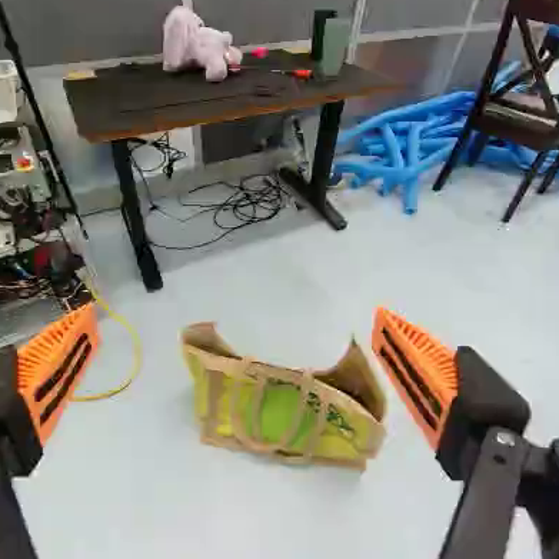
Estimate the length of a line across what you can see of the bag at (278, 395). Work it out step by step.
Real span ~ 44.0 cm
Edge pixels: (193, 386), (387, 407)
Span in pixels = sqrt((387 - 193)**2 + (407 - 386)**2) = 195 px
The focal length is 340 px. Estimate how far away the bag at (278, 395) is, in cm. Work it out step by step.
Distance = focal length * real span / span in pixels = 340 * 44.0 / 195 = 76.7 cm
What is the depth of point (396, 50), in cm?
176.7
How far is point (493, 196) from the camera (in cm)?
180.8
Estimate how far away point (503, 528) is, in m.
0.082
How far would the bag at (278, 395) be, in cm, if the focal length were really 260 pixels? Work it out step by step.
Distance = focal length * real span / span in pixels = 260 * 44.0 / 195 = 58.7 cm
